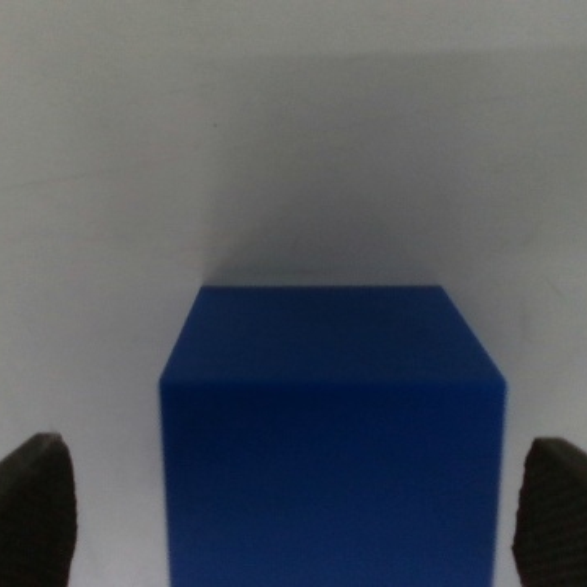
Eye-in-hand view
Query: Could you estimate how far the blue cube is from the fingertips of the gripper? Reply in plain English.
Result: The gap between the jaw tips and the blue cube is about 1.2 cm.
